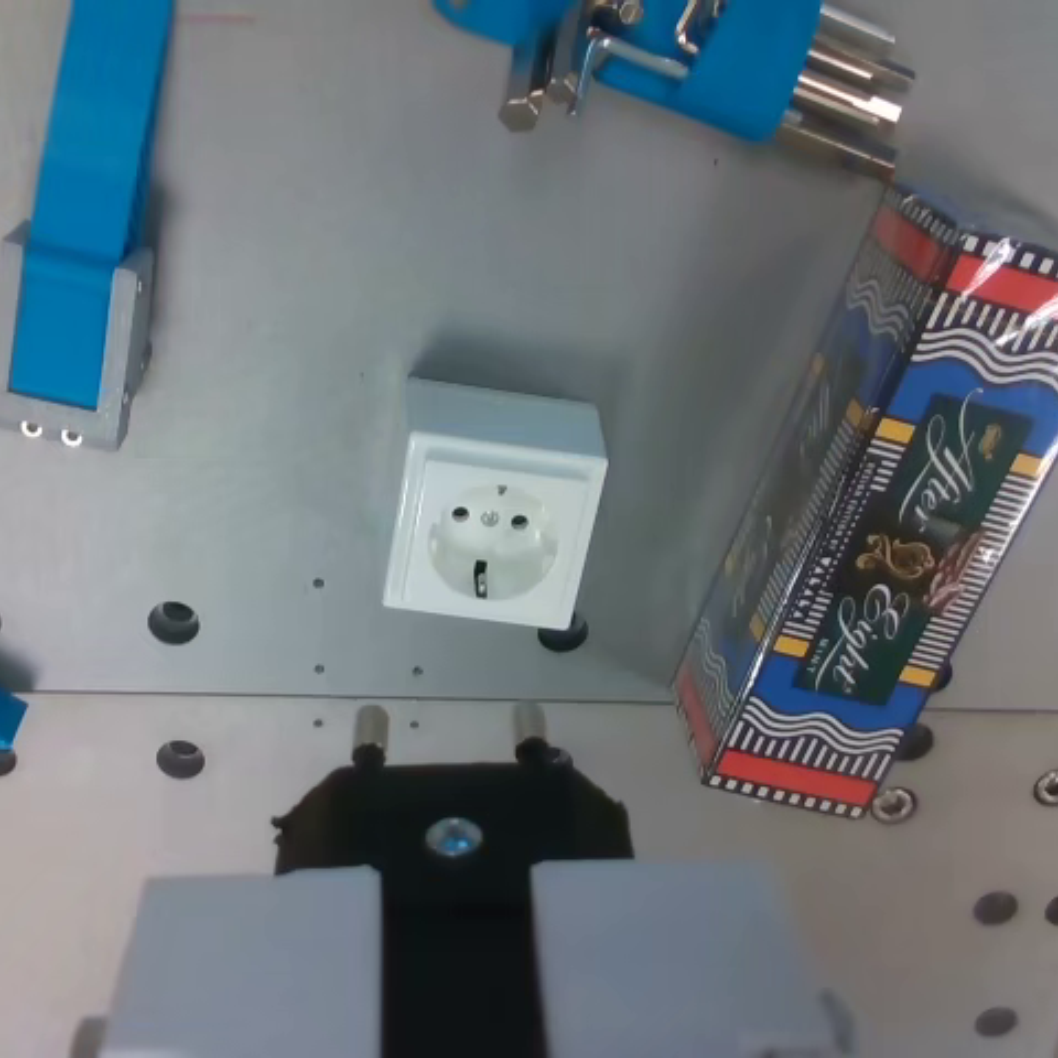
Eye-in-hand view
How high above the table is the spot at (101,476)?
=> About 0.0 cm
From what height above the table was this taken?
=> About 41.4 cm
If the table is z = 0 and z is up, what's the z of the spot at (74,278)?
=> About 4.0 cm
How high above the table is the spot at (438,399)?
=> About 1.6 cm
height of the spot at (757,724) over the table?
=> About 6.0 cm
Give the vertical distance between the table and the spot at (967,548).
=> About 5.7 cm
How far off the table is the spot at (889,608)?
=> About 5.9 cm
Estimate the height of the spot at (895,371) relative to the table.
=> About 5.6 cm
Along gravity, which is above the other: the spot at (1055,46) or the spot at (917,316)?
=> The spot at (917,316)
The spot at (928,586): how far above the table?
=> About 5.8 cm
